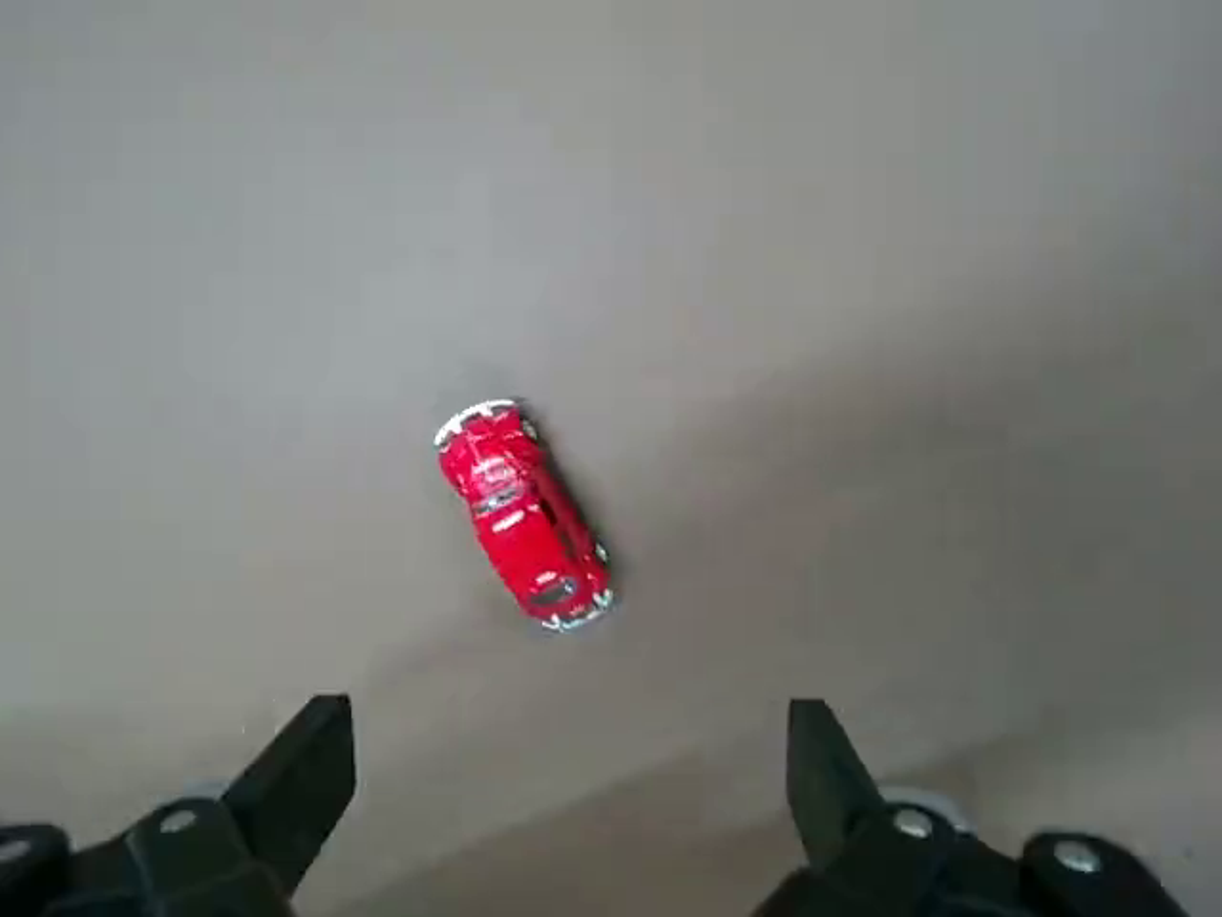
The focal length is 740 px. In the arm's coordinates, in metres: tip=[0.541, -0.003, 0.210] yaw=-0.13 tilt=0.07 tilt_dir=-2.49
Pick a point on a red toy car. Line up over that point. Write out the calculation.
Red toy car: at (531, 533)
Where the gripper would land: (625, 496)
Offset right in the image ≈ -0.041 m
Offset up in the image ≈ -0.011 m
Image right, in the arm's axes = (cos(yaw), sin(yaw)) = (cos(-0.13), sin(-0.13)) = (0.992, -0.130)
Image up, in the arm's axes = (-sin(yaw), cos(yaw)) = (0.130, 0.992)
Move = offset right * image right + offset up * image up = -0.041 * (0.992, -0.130) + (-0.011) * (0.130, 0.992) = (-0.042, -0.006) m
Target = tip + move = (0.541, -0.003) + (-0.042, -0.006) = (0.499, -0.009) m
Length of the move = sqrt((-0.042)^2 + (-0.006)^2) = 0.042 m
Lined up before the move (within 0.02 m)? 0.042 >= 0.02, so no
